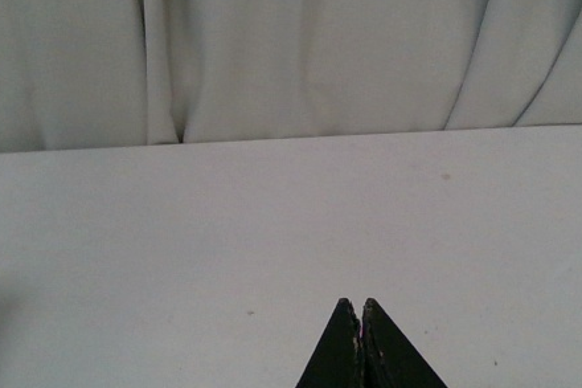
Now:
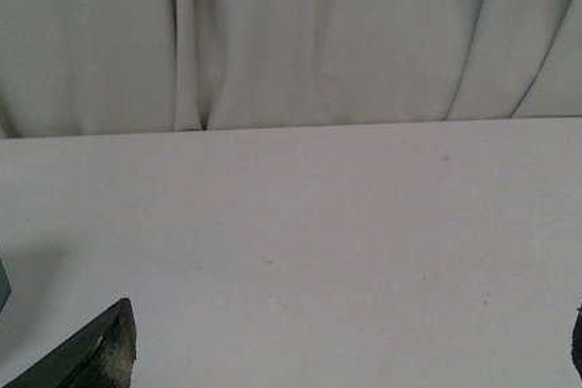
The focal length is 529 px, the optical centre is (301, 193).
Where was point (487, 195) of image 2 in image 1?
[492, 222]
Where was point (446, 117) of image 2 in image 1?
[445, 126]
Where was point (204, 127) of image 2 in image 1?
[180, 140]
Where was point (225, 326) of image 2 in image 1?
out of view
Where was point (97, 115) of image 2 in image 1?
[59, 129]
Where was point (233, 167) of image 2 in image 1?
[210, 189]
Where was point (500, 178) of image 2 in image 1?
[506, 201]
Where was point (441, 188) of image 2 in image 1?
[441, 215]
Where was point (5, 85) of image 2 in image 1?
out of view
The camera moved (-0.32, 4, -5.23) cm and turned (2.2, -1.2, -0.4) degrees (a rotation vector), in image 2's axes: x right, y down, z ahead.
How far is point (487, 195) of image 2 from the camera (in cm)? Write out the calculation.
Match in image 1: (492, 222)
Lens distortion: small
Corrected for the turn = (492, 222) rotated by (-2.2, 1.2, 0.4) degrees = (505, 244)
Parallax in y = 244 - 195 = 49 px
Pixels from centre = 244 - 193 = 51 px
Depth = (focal length × move down - pixels from centre × move ahead) / parallax = (529 × 4 - 51 × (-5.23)) / 49 = (2116 - (-266.73)) / 49 = 2382.73 / 49 = 48.6 cm
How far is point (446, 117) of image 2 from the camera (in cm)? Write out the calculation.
Match in image 1: (445, 126)
Lens distortion: small
Corrected for the turn = (445, 126) rotated by (-2.2, 1.2, 0.4) degrees = (457, 147)
Parallax in y = 147 - 117 = 30 px
Pixels from centre = 147 - 193 = -46 px
Depth = (focal length × move down - pixels from centre × move ahead) / parallax = (529 × 4 - (-46) × (-5.23)) / 30 = (2116 - 240.58) / 30 = 1875.42 / 30 = 62.5 cm
